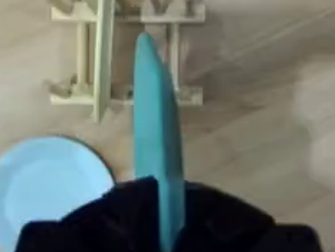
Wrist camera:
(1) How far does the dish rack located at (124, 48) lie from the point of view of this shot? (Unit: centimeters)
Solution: About 44.4 centimeters.
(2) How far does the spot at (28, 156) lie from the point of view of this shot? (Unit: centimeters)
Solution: About 44.6 centimeters.
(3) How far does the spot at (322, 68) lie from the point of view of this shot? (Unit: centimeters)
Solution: About 44.0 centimeters.
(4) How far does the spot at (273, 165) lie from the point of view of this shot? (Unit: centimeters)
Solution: About 44.1 centimeters.
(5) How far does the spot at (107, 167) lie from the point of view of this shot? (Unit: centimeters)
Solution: About 44.6 centimeters.
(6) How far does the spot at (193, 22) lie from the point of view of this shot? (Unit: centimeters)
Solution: About 43.5 centimeters.
